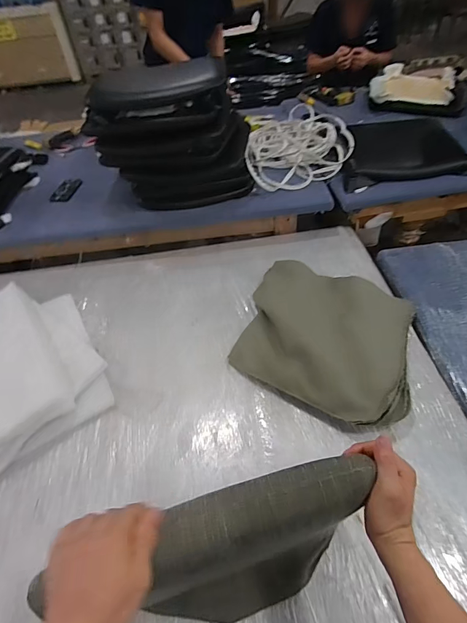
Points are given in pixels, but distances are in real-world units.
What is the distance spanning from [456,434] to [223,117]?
3.627 ft

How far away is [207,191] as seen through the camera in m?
1.305

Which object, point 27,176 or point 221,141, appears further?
point 27,176

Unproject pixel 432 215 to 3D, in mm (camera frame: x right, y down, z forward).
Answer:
(752, -361, 1376)

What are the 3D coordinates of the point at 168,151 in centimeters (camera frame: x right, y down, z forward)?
(-21.5, -53.1, 120.8)

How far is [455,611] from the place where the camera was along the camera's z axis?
1.221ft

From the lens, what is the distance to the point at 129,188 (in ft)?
4.277

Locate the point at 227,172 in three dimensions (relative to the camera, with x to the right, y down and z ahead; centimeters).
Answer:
(-2.3, -48.5, 127.3)

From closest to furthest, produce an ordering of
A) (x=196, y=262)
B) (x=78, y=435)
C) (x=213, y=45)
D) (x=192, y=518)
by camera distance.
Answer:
(x=192, y=518)
(x=78, y=435)
(x=196, y=262)
(x=213, y=45)

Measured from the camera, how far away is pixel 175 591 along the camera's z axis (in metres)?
0.675

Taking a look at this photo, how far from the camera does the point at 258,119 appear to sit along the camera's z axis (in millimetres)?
1711

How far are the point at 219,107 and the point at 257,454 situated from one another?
1.016 metres

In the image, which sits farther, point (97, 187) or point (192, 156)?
point (97, 187)

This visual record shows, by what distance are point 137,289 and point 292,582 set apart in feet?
3.106

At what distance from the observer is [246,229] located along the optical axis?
1.391 m

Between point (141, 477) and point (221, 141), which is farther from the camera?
point (221, 141)

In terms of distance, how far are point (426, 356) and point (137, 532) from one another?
0.865 m

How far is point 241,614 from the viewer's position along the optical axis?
0.649 m

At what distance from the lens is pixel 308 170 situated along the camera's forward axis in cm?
139.4

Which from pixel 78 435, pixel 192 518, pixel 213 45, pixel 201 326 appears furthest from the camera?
pixel 213 45

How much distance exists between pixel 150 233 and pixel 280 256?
19.37 inches

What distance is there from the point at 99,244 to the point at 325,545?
3.868 ft

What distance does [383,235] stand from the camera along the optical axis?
5.052ft
